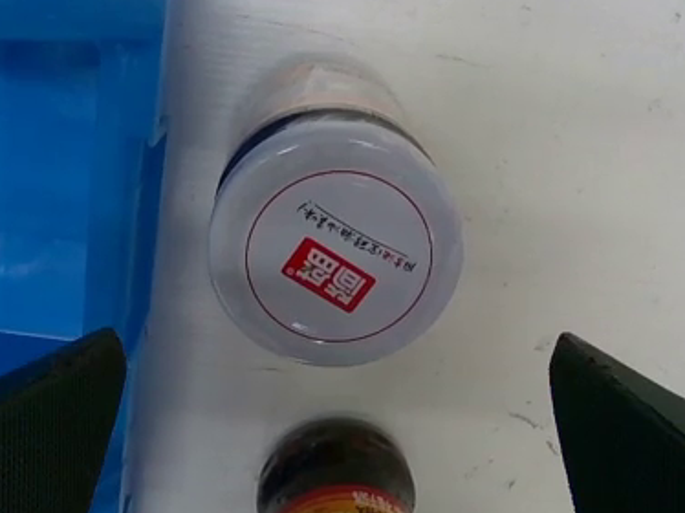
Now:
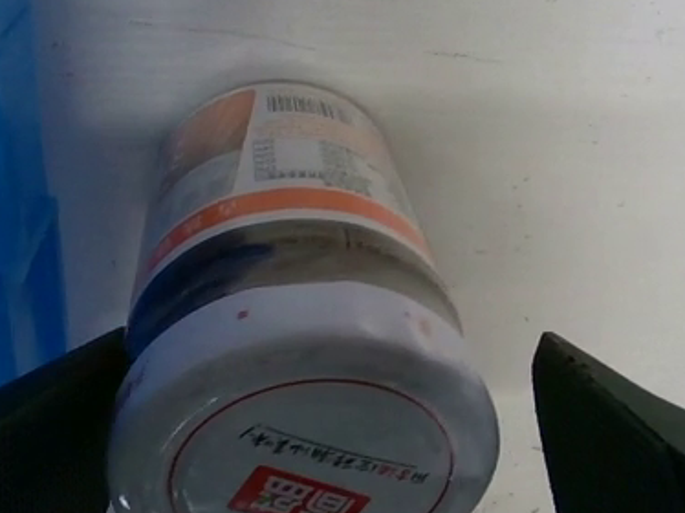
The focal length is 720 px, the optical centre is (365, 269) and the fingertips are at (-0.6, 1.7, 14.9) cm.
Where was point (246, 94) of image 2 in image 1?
[308, 66]
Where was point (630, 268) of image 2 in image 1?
[588, 246]
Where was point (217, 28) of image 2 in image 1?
[292, 23]
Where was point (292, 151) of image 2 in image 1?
[338, 83]
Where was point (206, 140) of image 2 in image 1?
[280, 82]
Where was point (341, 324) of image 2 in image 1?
[368, 135]
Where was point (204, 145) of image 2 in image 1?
[279, 84]
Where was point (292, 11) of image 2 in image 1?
[343, 17]
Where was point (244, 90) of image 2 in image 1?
[306, 64]
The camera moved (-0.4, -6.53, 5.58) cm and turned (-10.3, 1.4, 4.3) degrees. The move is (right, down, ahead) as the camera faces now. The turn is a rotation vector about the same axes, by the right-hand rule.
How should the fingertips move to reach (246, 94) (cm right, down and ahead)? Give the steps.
Same point in image 1: (308, 66)
Lens distortion: small
Without the rotation = (308, 66) rotated by (10.3, -1.4, -4.3) degrees = (264, -77)
Parallax in y = -77 - 94 = -171 px
Pixels from centre = -77 - 269 = -346 px
Depth = (focal length * move down - pixels from centre * move ahead) / parallax = (720 * (-6.53) - (-346) * 5.58) / (-171) = (-4701.6 - (-1930.68)) / (-171) = -2770.92 / (-171) = 16.2 cm
Right of the camera = (x - centre x) * depth / focal length = (246 - 365) * 16.2 / 720 = -2.7 cm
Down from the camera = (y - centre y) * depth / focal length = (94 - 269) * 16.2 / 720 = -3.9 cm
Offset = (right, down, depth) - fingertips = (-2.7, -3.9, 16.2) - (-0.6, 1.7, 14.9) = (-2.1, -5.6, 1.3) cm
Between the fingers? no
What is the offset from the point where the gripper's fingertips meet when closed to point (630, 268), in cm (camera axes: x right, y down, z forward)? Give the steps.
Same point in image 1: (588, 246)
Lens distortion: small
Without the rotation = (588, 246) rotated by (10.3, -1.4, -4.3) degrees = (567, 99)
Parallax in y = 99 - 268 = -169 px
Pixels from centre = 99 - 269 = -170 px
Depth = (focal length * move down - pixels from centre * move ahead) / parallax = (720 * (-6.53) - (-170) * 5.58) / (-169) = (-4701.6 - (-948.6)) / (-169) = -3753 / (-169) = 22.2 cm
Right of the camera = (x - centre x) * depth / focal length = (630 - 365) * 22.2 / 720 = 8.2 cm
Down from the camera = (y - centre y) * depth / focal length = (268 - 269) * 22.2 / 720 = 0.0 cm
Offset = (right, down, depth) - fingertips = (8.2, 0.0, 22.2) - (-0.6, 1.7, 14.9) = (8.8, -1.7, 7.3) cm
Between the fingers? no
